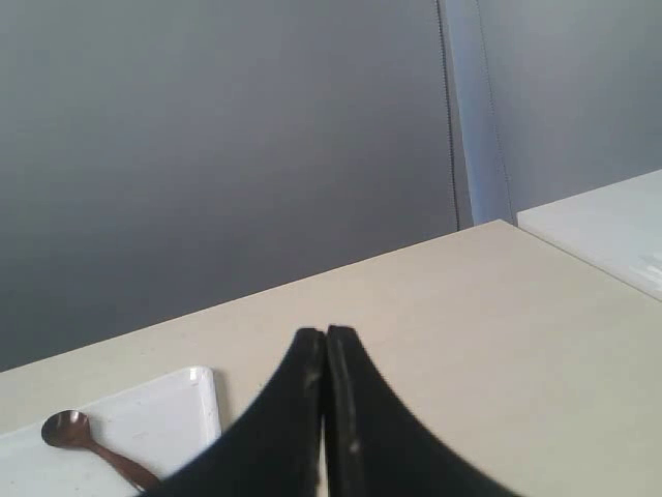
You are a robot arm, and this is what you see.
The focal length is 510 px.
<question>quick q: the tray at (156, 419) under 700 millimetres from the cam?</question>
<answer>yes</answer>
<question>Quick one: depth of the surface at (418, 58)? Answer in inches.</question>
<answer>36</answer>
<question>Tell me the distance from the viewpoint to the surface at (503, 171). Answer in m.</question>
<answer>1.01</answer>
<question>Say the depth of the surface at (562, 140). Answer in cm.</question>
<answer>86</answer>
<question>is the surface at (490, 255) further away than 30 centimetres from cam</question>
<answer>yes</answer>
